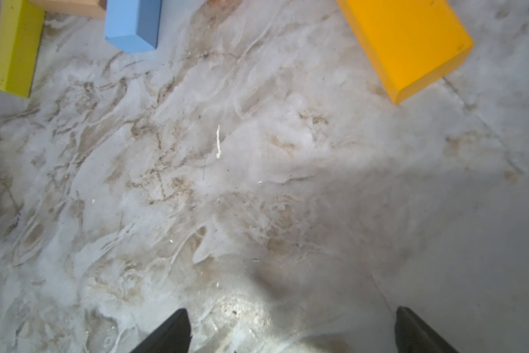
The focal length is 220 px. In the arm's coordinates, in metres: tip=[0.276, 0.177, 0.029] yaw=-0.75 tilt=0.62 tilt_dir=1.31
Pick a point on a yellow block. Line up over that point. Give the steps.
Yellow block: at (414, 40)
Where the gripper would land: (305, 305)
Offset right in the image ≈ 0.049 m
Offset up in the image ≈ 0.107 m
Image right, in the arm's axes = (cos(yaw), sin(yaw)) = (cos(-0.75), sin(-0.75)) = (0.732, -0.682)
Image up, in the arm's axes = (-sin(yaw), cos(yaw)) = (0.682, 0.732)
Move = offset right × image right + offset up × image up = 0.049 × (0.732, -0.682) + 0.107 × (0.682, 0.732) = (0.109, 0.045) m
Target = tip + move = (0.276, 0.177) + (0.109, 0.045) = (0.385, 0.222) m
Distance to move = √(0.109² + 0.045²) = 0.118 m
Lined up to begin with (within 0.02 m)? 0.118 ≥ 0.02, so no
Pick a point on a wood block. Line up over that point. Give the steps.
Wood block: at (132, 21)
Where the gripper would land: (305, 305)
Offset right in the image ≈ -0.104 m
Offset up in the image ≈ 0.152 m
Image right, in the arm's axes = (cos(yaw), sin(yaw)) = (cos(-0.75), sin(-0.75)) = (0.732, -0.682)
Image up, in the arm's axes = (-sin(yaw), cos(yaw)) = (0.682, 0.732)
Move = offset right × image right + offset up × image up = -0.104 × (0.732, -0.682) + 0.152 × (0.682, 0.732) = (0.028, 0.182) m
Target = tip + move = (0.276, 0.177) + (0.028, 0.182) = (0.304, 0.359) m
Distance to move = √(0.028² + 0.182²) = 0.184 m
Lined up to begin with (within 0.02 m)? 0.184 ≥ 0.02, so no
